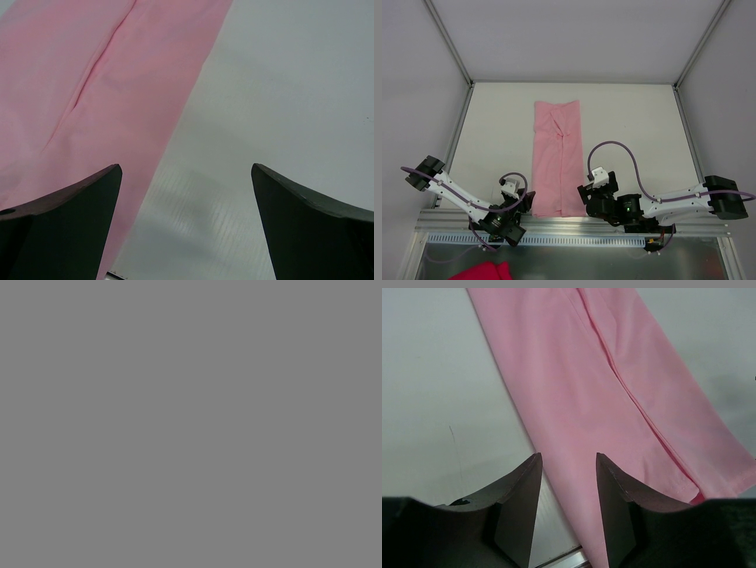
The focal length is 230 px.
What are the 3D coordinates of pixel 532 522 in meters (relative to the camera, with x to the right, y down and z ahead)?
(-0.020, 0.048, 0.120)

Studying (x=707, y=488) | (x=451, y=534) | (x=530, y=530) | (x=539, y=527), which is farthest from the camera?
(x=707, y=488)

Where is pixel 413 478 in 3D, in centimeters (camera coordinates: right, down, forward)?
(-12.4, 3.7, 17.9)

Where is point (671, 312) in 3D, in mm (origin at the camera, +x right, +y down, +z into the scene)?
(149, -175, 334)

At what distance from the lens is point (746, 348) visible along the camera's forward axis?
33.5 centimetres

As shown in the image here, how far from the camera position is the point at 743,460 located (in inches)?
9.83

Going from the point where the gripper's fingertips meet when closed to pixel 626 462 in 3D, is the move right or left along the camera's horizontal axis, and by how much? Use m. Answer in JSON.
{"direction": "right", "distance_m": 0.055}

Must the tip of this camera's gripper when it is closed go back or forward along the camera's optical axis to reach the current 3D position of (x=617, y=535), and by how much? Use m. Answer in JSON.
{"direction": "back", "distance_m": 0.063}

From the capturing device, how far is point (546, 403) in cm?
22.3

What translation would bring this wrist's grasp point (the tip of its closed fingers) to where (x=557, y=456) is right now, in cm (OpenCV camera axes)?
(-1.0, 0.5, 5.6)

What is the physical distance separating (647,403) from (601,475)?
0.15 metres

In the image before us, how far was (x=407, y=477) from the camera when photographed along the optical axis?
0.583ft

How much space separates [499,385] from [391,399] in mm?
92

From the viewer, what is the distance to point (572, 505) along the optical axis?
0.19 metres

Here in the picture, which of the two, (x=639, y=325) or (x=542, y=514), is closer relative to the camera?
(x=542, y=514)

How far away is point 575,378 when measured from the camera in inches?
9.53

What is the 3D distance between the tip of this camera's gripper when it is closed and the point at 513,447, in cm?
7.3

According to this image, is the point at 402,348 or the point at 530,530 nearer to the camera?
the point at 530,530

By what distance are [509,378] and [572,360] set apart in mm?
71

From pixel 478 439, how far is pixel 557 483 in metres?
0.08

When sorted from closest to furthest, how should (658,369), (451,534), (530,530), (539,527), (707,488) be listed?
(451,534) < (530,530) < (539,527) < (707,488) < (658,369)

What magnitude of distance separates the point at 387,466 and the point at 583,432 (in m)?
0.16

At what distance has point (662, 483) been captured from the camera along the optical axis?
216mm

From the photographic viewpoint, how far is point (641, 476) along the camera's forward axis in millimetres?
215

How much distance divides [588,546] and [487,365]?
19.4 centimetres

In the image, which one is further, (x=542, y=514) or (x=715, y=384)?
(x=715, y=384)

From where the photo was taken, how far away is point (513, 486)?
89mm
